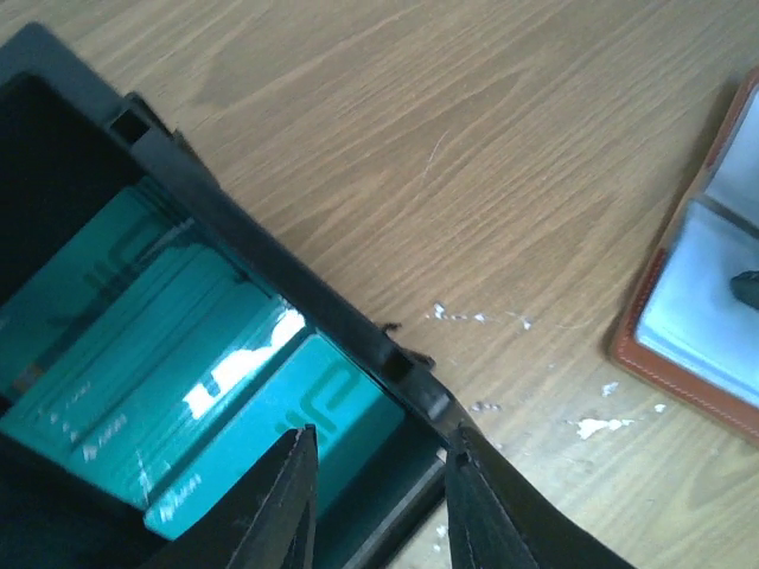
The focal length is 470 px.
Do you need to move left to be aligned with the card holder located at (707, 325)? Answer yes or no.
no
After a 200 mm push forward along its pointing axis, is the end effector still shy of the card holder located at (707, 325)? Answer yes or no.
no
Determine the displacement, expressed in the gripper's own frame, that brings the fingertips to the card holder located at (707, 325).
right: 148 mm, then down: 33 mm, then forward: 110 mm
